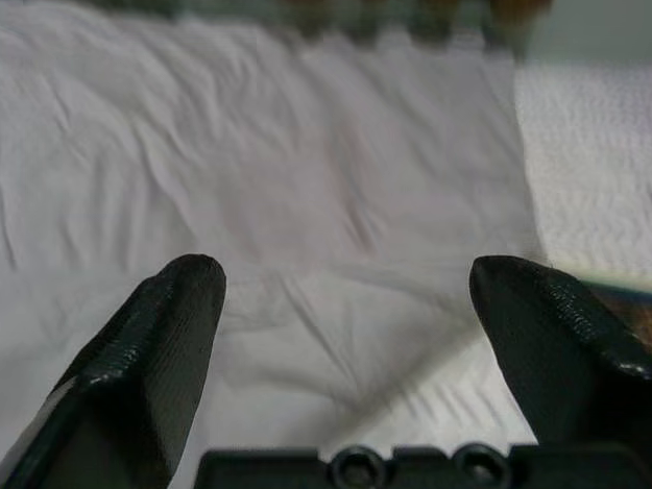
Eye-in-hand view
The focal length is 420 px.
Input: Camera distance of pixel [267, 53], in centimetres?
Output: 84.7
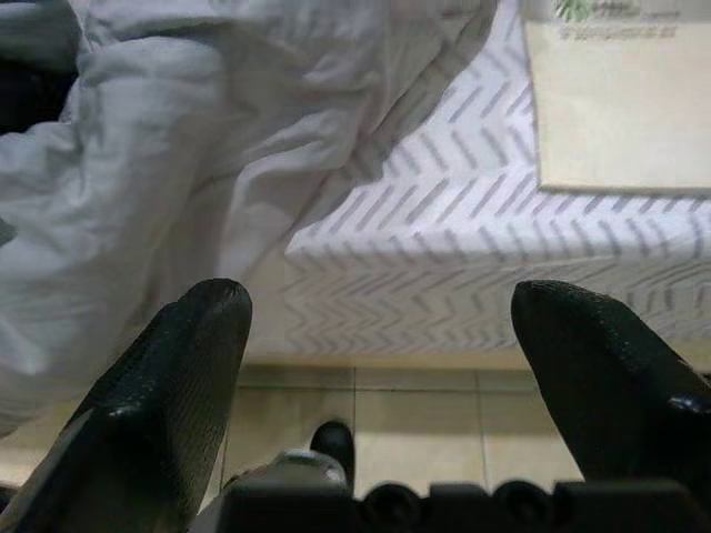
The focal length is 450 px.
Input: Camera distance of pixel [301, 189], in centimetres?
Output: 29.2
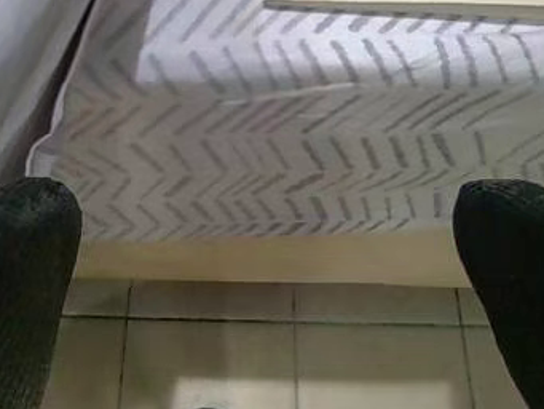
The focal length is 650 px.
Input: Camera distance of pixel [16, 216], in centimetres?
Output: 8.0
